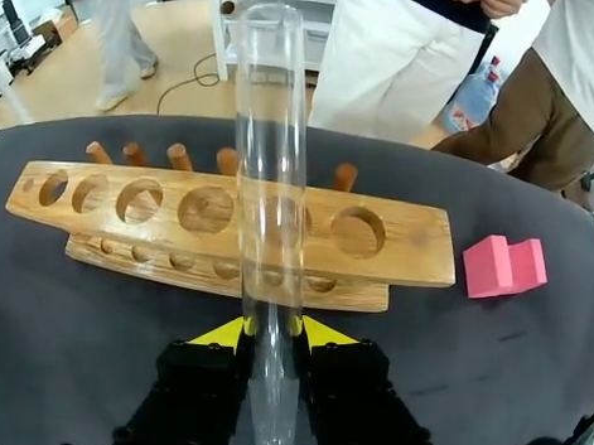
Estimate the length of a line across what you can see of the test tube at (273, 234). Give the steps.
Physical span ≈ 2.1 cm
Endpoints: (239, 235), (303, 234)
Span in pixels = √((303 − 239)² + (235 − 234)²) = 64 px
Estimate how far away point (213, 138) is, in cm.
22.1
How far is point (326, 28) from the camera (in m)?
1.009
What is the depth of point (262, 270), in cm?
8.4
